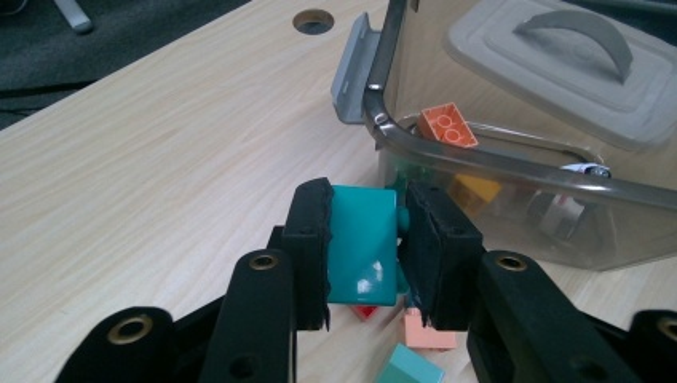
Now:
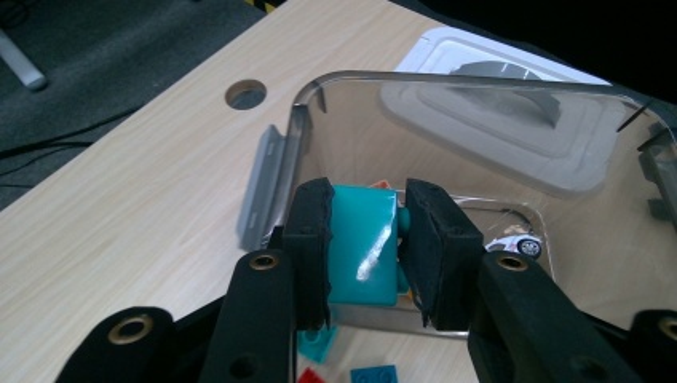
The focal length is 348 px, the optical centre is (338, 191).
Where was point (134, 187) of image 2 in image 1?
[200, 88]
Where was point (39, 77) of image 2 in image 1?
[85, 21]
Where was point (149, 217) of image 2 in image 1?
[213, 116]
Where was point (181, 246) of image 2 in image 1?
[243, 144]
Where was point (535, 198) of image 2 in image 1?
[596, 146]
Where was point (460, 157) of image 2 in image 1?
[523, 100]
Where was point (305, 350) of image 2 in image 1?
hidden
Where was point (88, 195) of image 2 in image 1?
[155, 90]
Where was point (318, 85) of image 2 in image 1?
out of view
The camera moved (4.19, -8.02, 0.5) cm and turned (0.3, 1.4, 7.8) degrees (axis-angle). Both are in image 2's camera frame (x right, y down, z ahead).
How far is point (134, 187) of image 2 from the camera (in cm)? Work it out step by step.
In image 1: (200, 88)
Lens distortion: small
With the camera's turn undone = (200, 88) rotated by (-0.3, -1.4, -7.8) degrees = (178, 109)
Shift in y = 109 - 187 = -78 px
Pixels from centre = 109 - 191 = -82 px
Depth = (focal length · move down - pixels from centre · move ahead) / shift = (348 · (-8.02) - (-82) · 0.5) / (-78) = (-2790.96 - (-41)) / (-78) = -2749.96 / (-78) = 35.3 cm
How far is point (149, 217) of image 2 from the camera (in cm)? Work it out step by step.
In image 1: (213, 116)
Lens distortion: small
With the camera's turn undone = (213, 116) rotated by (-0.3, -1.4, -7.8) degrees = (194, 136)
Shift in y = 136 - 217 = -81 px
Pixels from centre = 136 - 191 = -55 px
Depth = (focal length · move down - pixels from centre · move ahead) / shift = (348 · (-8.02) - (-55) · 0.5) / (-81) = (-2790.96 - (-27.5)) / (-81) = -2763.46 / (-81) = 34.1 cm
